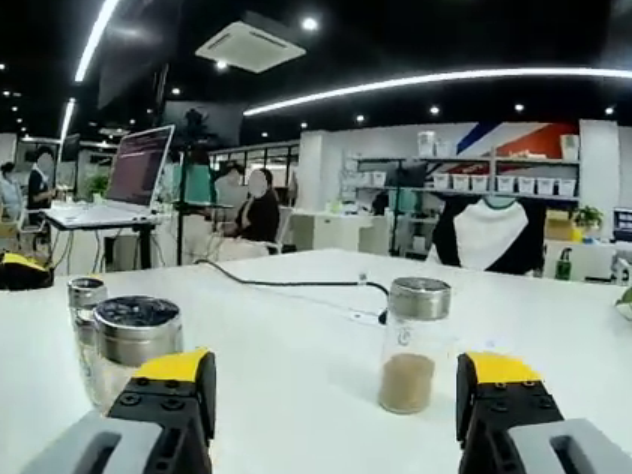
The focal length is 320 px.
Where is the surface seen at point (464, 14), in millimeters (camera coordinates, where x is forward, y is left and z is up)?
(2399, -1508, 2283)

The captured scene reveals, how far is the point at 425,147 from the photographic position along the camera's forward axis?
16.601 ft

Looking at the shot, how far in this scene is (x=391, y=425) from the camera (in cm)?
24.1

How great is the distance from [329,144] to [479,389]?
6.22 metres

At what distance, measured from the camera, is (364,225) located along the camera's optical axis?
395.9 centimetres

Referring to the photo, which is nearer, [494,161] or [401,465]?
[401,465]

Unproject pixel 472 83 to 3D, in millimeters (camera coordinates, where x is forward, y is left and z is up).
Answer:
(4008, -2374, 2335)

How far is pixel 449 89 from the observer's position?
4.40 m

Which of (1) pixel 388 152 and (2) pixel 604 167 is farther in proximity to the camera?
(1) pixel 388 152

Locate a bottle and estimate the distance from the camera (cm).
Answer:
(412, 345), 25.3 cm

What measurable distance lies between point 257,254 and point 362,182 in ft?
12.91

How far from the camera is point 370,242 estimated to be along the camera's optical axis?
415.2 cm

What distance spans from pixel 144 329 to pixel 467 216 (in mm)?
1202

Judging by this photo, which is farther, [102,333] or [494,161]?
[494,161]

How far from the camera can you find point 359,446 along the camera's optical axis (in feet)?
0.71

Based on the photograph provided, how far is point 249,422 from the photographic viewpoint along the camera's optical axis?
0.24 meters

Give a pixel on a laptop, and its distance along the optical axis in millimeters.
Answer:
(137, 173), 803 millimeters

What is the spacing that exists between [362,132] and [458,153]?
191.8 centimetres

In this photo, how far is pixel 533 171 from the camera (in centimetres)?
397.7
